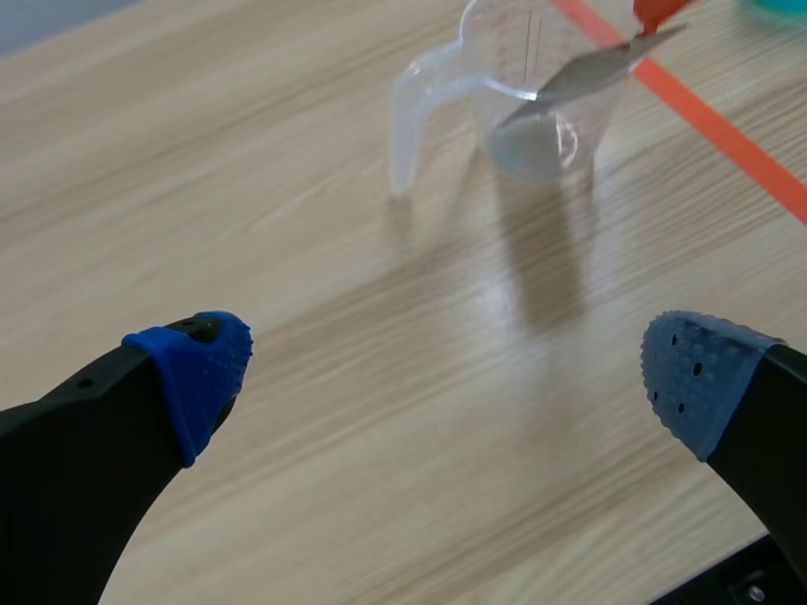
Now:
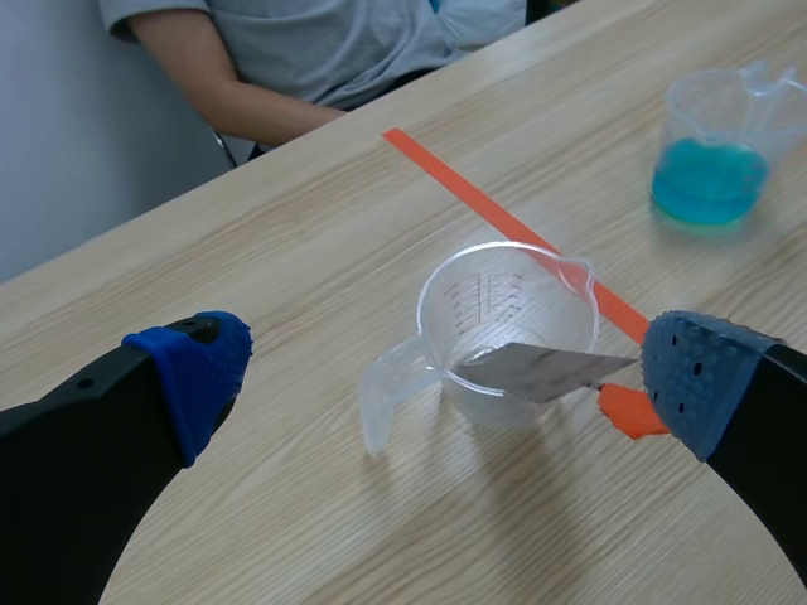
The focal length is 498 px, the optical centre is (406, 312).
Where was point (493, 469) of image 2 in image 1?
[514, 220]
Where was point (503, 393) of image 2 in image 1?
[536, 99]
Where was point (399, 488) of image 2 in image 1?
[419, 228]
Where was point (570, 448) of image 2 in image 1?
[596, 209]
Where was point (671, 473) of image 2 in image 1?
[694, 239]
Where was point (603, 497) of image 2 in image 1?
[620, 252]
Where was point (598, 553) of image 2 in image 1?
[604, 297]
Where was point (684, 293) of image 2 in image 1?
[753, 81]
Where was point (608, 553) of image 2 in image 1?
[614, 298]
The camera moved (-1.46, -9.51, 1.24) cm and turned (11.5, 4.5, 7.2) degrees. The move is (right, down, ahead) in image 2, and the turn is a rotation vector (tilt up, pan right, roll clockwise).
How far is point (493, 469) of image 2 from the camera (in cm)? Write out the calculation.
In image 1: (514, 220)
Lens distortion: small
Without the rotation = (514, 220) rotated by (-11.5, -4.5, -7.2) degrees = (466, 311)
Parallax in y = 311 − 469 = -158 px
Pixels from centre = 311 − 312 = -1 px
Depth = (focal length × move down − pixels from centre × move ahead) / parallax = (498 × (-9.51) − (-1) × 1.24) / (-158) = (-4735.98 − (-1.24)) / (-158) = -4734.74 / (-158) = 30.0 cm
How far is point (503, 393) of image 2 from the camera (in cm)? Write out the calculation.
In image 1: (536, 99)
Lens distortion: small
Without the rotation = (536, 99) rotated by (-11.5, -4.5, -7.2) degrees = (469, 200)
Parallax in y = 200 − 393 = -193 px
Pixels from centre = 200 − 312 = -112 px
Depth = (focal length × move down − pixels from centre × move ahead) / parallax = (498 × (-9.51) − (-112) × 1.24) / (-193) = (-4735.98 − (-138.88)) / (-193) = -4597.1 / (-193) = 23.8 cm
